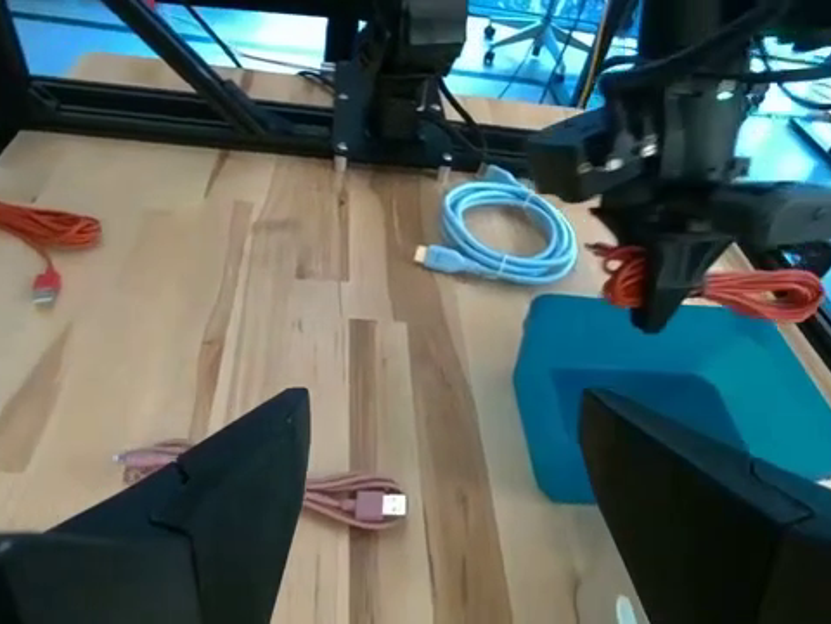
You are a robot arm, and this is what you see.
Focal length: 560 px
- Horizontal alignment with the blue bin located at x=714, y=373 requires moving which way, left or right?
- Right.
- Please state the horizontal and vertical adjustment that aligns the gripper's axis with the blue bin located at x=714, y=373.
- Right: 23 centimeters / down: 13 centimeters.
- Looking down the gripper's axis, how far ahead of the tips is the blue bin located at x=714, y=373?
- 28 centimeters.
